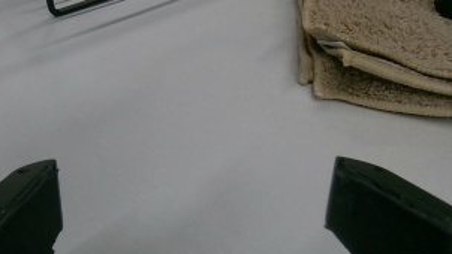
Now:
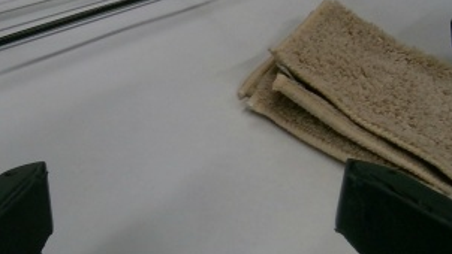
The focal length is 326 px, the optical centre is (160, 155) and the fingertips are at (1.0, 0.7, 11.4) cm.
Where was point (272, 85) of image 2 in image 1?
[341, 61]
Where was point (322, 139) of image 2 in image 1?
[398, 101]
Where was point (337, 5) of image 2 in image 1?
out of view
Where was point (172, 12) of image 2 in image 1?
out of view
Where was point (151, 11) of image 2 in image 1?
out of view
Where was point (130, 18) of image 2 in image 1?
out of view
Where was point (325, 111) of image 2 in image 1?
[396, 71]
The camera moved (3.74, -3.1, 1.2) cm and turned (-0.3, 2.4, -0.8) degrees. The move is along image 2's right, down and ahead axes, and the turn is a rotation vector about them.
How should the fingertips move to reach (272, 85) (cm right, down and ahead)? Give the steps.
Same point in image 1: (341, 61)
Lens distortion: small
Without the rotation = (341, 61) rotated by (0.3, -2.4, 0.8) degrees = (325, 64)
Shift in x = 325 - 272 = 53 px
Pixels from centre = 325 - 160 = 165 px
Depth = (focal length × move right - pixels from centre × move ahead) / shift = (326 × 3.74 - 165 × 1.2) / 53 = (1219.24 - 198) / 53 = 1021.24 / 53 = 19.3 cm
Right of the camera = (x - centre x) × depth / focal length = (272 - 160) × 19.3 / 326 = 6.6 cm
Down from the camera = (y - centre y) × depth / focal length = (85 - 155) × 19.3 / 326 = -4.1 cm
Offset = (right, down, depth) - fingertips = (6.6, -4.1, 19.3) - (1.0, 0.7, 11.4) = (5.6, -4.8, 7.9) cm
Would closing now pinch that exact spot? no
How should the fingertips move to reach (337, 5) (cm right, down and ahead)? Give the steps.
Same point in image 1: out of view, so can't triangulate
Depth ≈ 24.7 cm
Right of the camera ≈ 13.5 cm
Down from the camera ≈ -11.6 cm
Offset = (right, down, depth) - fingertips = (13.5, -11.6, 24.7) - (1.0, 0.7, 11.4) = (12.5, -12.3, 13.3) cm
Would closing now pinch that exact spot? no
